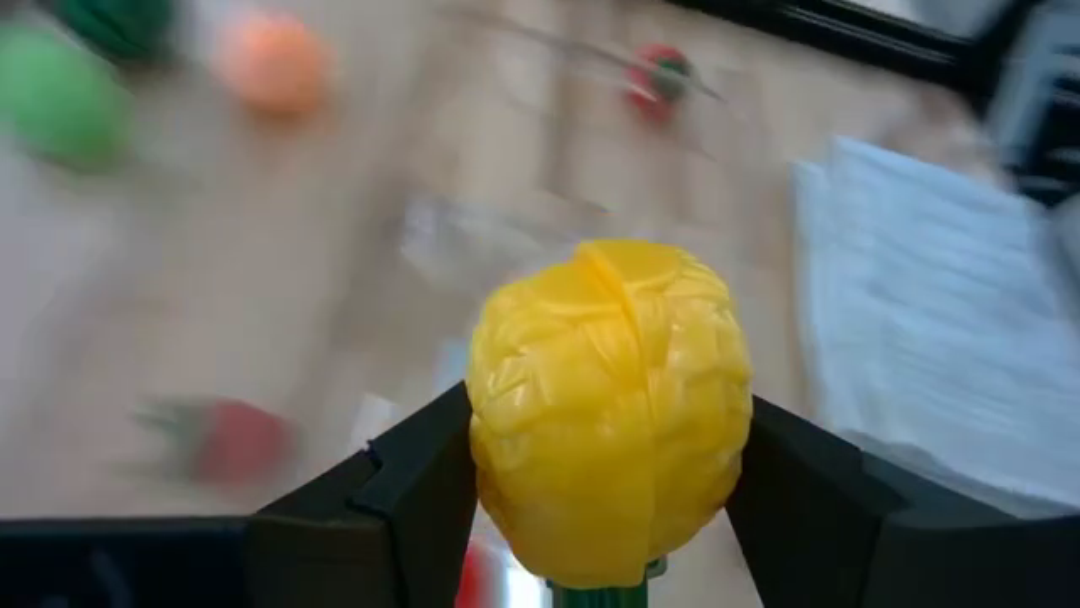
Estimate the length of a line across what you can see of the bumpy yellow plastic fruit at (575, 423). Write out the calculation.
Real size ≈ 4.2 cm
Endpoints: (471, 423), (750, 423)
Apparent size = 750 − 471 = 279 px
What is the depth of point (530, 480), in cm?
7.6
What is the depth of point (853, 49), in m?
0.524
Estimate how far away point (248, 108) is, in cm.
30.8
